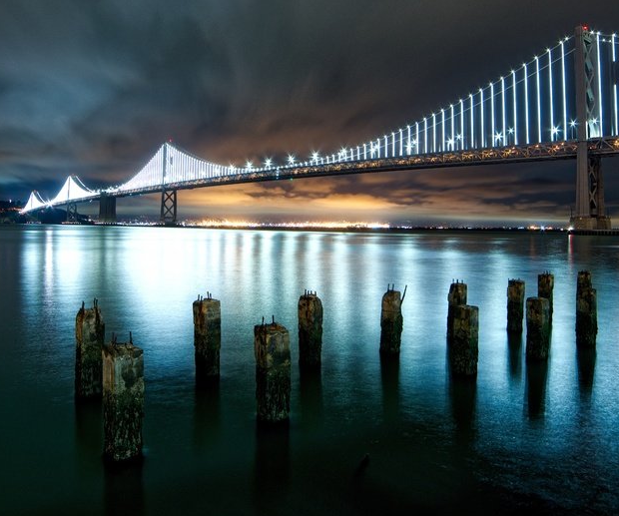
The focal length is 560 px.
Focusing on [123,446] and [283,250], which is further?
[283,250]

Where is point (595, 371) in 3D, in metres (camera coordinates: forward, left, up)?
(8.47, -4.11, -1.61)

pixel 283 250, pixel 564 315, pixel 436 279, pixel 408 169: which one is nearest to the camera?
pixel 564 315

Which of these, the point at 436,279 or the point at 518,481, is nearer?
the point at 518,481

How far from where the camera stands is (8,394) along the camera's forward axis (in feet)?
23.6

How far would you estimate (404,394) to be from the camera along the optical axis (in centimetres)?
726

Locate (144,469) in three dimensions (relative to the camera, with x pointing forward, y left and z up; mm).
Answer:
(4959, 1449, -1834)

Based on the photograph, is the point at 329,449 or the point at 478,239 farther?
the point at 478,239

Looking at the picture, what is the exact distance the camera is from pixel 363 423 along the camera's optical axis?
20.5 ft

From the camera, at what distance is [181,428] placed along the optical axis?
5918 mm

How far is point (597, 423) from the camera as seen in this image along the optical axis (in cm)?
640

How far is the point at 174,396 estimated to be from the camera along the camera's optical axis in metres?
6.98

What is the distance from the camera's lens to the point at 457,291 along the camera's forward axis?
34.4 ft

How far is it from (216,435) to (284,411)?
728 millimetres

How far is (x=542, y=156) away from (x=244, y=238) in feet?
114

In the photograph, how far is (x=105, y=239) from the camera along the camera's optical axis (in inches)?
2389

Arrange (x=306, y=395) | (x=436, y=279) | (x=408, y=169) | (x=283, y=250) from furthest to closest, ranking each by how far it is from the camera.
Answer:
(x=408, y=169), (x=283, y=250), (x=436, y=279), (x=306, y=395)

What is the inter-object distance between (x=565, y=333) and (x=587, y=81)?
52.9 metres

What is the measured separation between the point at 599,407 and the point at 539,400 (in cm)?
64

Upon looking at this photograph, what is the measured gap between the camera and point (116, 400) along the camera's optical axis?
15.3 feet

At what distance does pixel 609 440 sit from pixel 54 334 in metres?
9.50

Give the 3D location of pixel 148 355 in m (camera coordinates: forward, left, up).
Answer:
(9.10, 2.64, -1.58)

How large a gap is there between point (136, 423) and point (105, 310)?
9723mm
